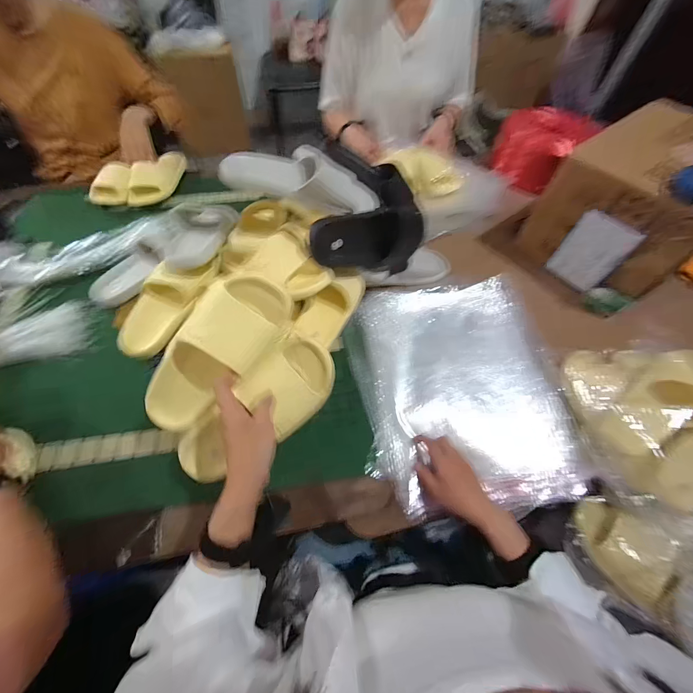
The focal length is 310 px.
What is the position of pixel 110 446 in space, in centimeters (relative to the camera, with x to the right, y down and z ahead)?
(-39.3, 16.7, 51.5)

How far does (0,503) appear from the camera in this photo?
0.383 meters

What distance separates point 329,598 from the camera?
302mm

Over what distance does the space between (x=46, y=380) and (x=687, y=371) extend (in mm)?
1084

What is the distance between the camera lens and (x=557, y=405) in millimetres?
538

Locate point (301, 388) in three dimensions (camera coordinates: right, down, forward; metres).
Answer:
(-0.060, 0.056, 0.408)

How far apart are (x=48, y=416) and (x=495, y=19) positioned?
2.529 m

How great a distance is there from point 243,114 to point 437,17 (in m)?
1.498

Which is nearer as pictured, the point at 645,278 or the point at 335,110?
the point at 645,278

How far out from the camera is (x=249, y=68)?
179.0 cm

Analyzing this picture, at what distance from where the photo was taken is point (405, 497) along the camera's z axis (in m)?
0.484

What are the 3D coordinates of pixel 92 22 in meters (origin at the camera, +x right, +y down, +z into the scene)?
(-0.608, -0.776, 0.742)

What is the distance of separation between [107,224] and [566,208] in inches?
43.01

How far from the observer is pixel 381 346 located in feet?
1.930

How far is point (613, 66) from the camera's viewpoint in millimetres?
1822

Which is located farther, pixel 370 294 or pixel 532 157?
pixel 532 157

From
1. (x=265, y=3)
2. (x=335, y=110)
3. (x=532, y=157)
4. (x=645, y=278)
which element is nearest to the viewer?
(x=645, y=278)

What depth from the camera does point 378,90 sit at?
0.896 metres

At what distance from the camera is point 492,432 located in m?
0.531

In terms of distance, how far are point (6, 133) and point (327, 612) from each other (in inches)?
58.02

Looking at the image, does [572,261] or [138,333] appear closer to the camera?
[138,333]

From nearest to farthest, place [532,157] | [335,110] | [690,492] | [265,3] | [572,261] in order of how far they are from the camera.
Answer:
[690,492] < [572,261] < [532,157] < [335,110] < [265,3]

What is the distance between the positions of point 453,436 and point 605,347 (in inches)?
14.53
